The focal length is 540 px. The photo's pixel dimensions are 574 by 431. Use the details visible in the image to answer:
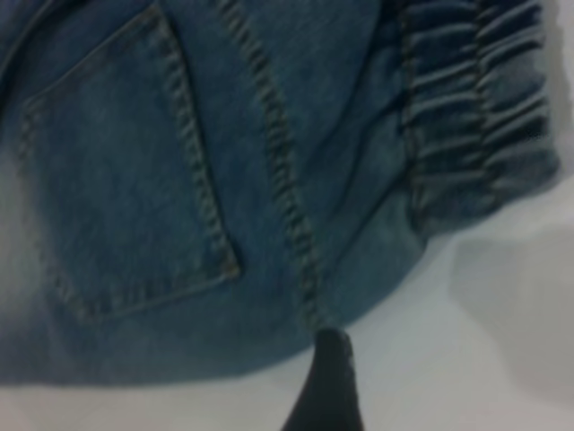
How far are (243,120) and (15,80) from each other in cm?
14.6

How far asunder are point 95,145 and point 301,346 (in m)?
0.14

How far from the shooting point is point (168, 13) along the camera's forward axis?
0.23 metres

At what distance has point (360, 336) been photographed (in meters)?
0.21

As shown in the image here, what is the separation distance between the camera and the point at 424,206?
0.586 ft

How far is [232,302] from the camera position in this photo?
23.5 centimetres

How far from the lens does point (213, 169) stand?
0.758 feet

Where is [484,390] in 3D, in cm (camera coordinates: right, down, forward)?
(7.0, 5.9, 18.9)

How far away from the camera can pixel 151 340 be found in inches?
10.49

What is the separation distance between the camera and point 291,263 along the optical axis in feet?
0.71

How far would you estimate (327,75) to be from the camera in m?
0.19

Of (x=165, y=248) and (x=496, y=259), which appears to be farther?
(x=165, y=248)

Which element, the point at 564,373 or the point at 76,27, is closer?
the point at 564,373

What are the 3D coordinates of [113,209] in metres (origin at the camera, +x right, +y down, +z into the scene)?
(-0.083, -0.005, 0.268)

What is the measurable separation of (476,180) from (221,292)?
0.389ft

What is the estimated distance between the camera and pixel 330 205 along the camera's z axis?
20.1 cm

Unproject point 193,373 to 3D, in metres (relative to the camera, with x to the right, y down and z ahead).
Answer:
(-0.042, 0.073, 0.260)

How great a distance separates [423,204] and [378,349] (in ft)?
0.21

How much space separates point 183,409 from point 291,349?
0.08 metres

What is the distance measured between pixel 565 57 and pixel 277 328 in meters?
0.14

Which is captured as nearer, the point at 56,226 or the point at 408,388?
the point at 408,388
